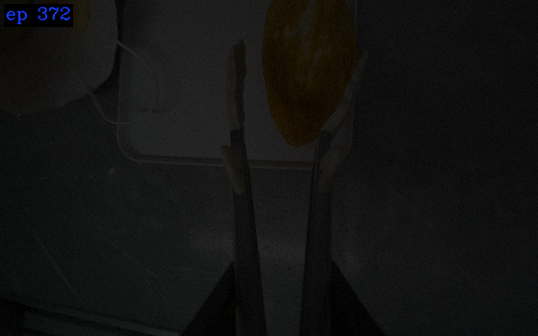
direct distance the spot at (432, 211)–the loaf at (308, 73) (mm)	192
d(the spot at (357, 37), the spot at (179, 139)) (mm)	254
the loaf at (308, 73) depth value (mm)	170
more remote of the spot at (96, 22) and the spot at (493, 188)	spot at (96, 22)
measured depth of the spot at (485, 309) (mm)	198
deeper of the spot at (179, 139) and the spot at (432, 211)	spot at (179, 139)
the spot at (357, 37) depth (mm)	224
